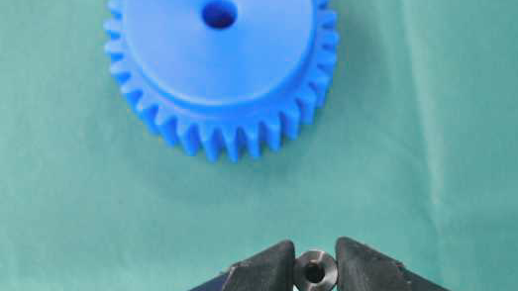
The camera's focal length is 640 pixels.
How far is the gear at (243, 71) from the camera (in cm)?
23.4
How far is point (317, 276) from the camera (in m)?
0.163
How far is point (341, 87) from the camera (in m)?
0.265
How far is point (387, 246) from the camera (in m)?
0.258
